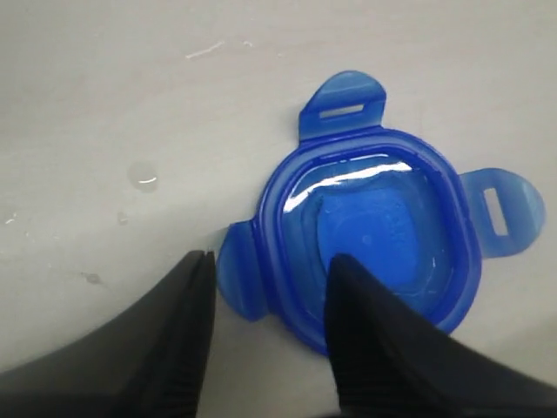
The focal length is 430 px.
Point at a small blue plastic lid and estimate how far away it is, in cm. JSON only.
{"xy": [364, 191], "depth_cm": 16.9}
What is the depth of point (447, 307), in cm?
16.1
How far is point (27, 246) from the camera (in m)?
0.155
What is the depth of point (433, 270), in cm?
16.6
